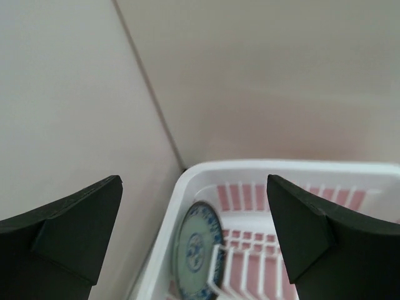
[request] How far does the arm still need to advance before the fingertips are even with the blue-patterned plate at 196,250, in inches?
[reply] 1.3 inches more.
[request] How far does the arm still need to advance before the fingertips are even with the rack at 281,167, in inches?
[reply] 4.7 inches more.
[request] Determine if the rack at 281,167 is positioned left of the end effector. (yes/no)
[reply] no
